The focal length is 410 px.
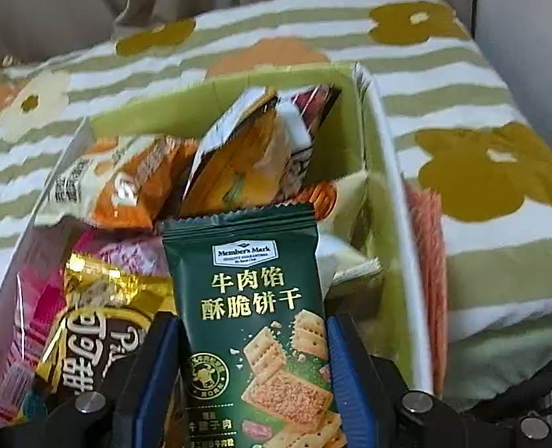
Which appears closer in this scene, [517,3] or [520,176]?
[520,176]

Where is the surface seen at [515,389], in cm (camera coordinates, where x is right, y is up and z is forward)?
(41.4, -28.3, 56.9)

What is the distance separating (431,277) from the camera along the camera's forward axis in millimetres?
266

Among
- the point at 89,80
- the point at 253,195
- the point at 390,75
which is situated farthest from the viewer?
the point at 89,80

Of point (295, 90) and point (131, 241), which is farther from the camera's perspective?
point (295, 90)

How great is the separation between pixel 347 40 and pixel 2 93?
45.30 inches

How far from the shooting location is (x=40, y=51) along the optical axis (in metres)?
1.364

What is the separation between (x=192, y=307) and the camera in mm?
117

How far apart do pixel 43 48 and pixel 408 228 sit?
169.6cm

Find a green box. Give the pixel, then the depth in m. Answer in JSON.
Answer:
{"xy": [389, 193], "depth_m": 0.213}

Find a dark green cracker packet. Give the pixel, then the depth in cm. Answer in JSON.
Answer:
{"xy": [256, 352], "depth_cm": 11.2}

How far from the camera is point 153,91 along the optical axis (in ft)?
2.985

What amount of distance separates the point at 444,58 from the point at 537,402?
697mm

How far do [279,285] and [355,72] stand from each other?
0.730 ft

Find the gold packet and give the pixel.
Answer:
(90, 332)

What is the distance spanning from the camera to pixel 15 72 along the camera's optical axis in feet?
4.100

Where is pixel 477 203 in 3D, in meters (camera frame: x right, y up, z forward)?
(0.264, 0.026, 0.485)

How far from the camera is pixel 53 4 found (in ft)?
3.882

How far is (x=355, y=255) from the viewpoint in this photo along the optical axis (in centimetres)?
23.3

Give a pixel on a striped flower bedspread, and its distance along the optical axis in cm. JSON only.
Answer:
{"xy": [502, 166], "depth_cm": 50.6}

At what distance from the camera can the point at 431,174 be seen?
0.547m
